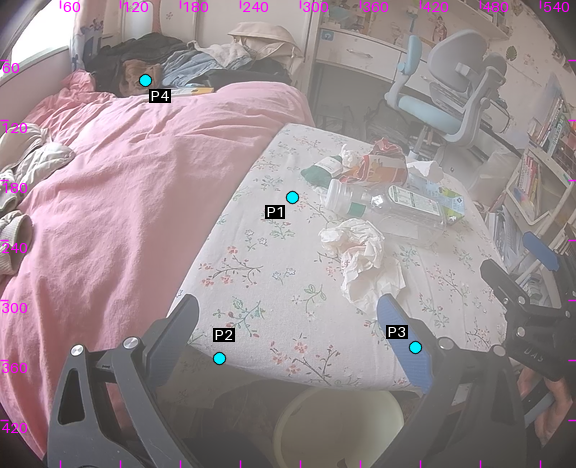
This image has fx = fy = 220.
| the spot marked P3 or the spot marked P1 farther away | The spot marked P1. |
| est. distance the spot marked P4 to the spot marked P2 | 1.053 metres. |
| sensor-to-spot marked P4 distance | 0.630 metres. |
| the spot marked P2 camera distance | 0.156 metres. |
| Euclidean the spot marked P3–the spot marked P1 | 0.244 metres. |
